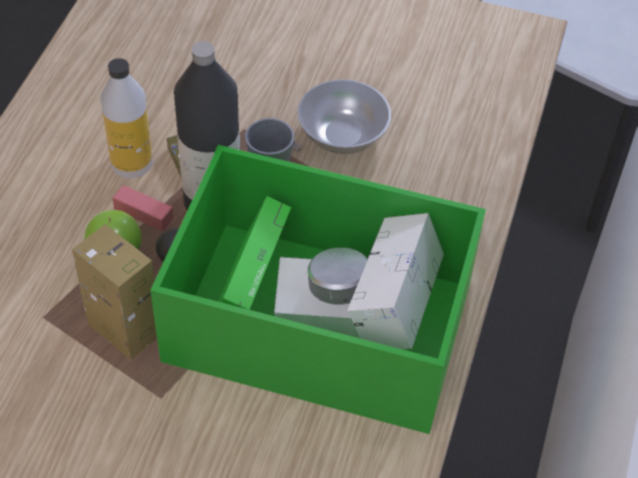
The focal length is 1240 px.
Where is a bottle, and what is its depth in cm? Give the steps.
Position in the image: (126, 122)
Endpoints: (104, 120), (146, 115)
Span in pixels = sqrt((146 - 104)**2 + (120 - 115)**2) = 42 px
Actual span ~ 6.2 cm
Depth = focal length * actual span / span in pixels = 1240 * 6.2 / 42 = 183.0 cm
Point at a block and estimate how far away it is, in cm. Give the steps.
Position in the image: (143, 207)
Endpoints: (115, 195), (170, 220)
Span in pixels = sqrt((170 - 115)**2 + (220 - 195)**2) = 60 px
Actual span ~ 9.2 cm
Depth = focal length * actual span / span in pixels = 1240 * 9.2 / 60 = 190.1 cm
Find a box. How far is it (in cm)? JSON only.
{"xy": [117, 290], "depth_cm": 156.9}
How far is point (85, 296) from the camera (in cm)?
166.7
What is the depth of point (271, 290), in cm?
177.2
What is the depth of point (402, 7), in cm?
215.6
